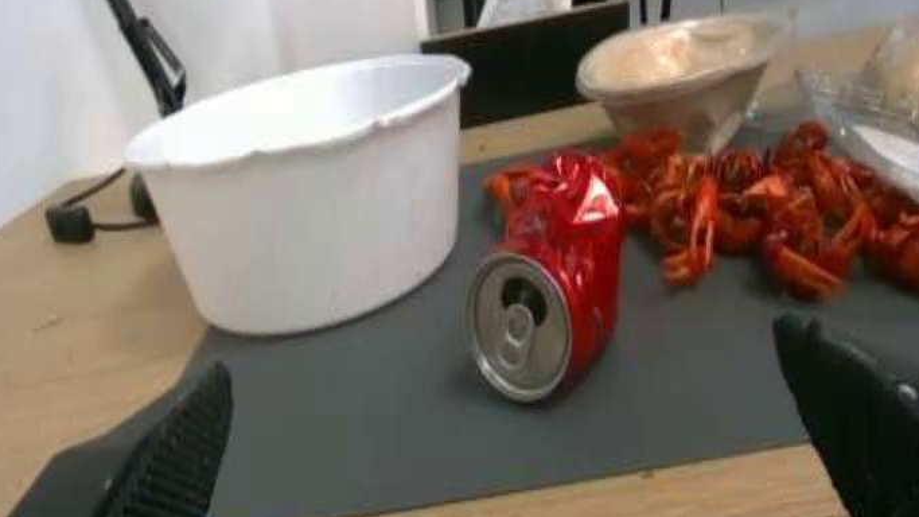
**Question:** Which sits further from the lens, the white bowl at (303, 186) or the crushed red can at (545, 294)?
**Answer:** Probably the white bowl.

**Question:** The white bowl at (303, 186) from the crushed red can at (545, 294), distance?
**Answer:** 0.144m

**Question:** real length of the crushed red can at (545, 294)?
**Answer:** 0.129m end to end.

